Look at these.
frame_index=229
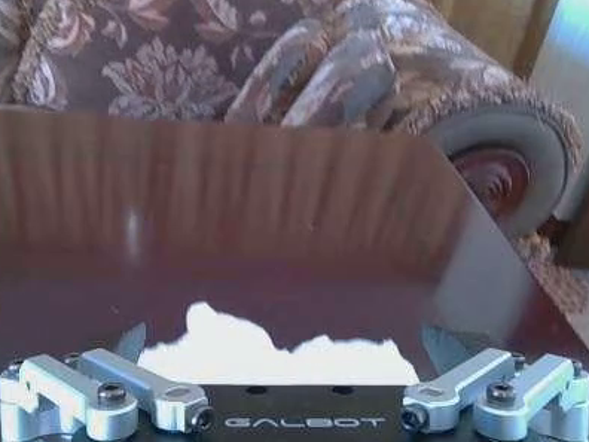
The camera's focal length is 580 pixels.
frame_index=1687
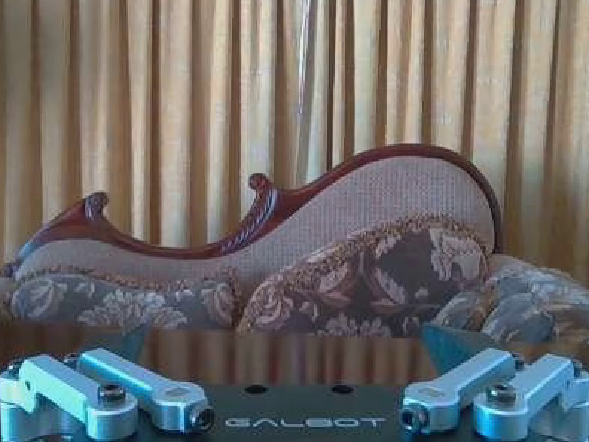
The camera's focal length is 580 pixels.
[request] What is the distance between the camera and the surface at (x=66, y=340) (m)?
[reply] 0.75 m from the camera.
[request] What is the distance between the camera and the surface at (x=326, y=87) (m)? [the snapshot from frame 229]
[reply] The camera is 0.93 m from the surface at (x=326, y=87).
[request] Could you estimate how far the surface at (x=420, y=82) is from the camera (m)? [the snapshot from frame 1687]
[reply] 2.48 m.
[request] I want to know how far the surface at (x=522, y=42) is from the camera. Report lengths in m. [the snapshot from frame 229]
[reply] 2.37 m from the camera.
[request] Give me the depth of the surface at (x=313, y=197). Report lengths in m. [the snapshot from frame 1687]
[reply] 1.98 m, roughly.
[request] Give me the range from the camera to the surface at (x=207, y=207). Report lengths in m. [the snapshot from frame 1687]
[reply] Somewhere near 2.52 m.
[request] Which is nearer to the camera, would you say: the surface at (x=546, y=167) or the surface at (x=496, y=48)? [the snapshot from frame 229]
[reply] The surface at (x=546, y=167) is closest.
